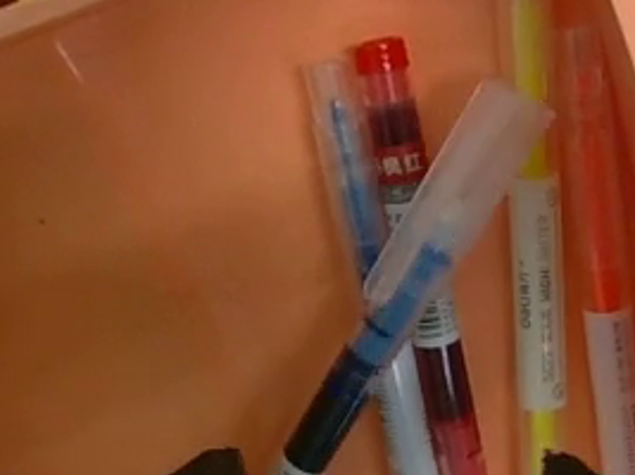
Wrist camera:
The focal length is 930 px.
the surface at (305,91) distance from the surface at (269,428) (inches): 2.7
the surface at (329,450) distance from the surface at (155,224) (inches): 2.2
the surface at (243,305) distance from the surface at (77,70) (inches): 2.0
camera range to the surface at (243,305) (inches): 7.3
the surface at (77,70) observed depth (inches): 6.9
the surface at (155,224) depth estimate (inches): 7.2
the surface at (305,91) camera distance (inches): 6.8
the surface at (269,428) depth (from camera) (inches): 7.6
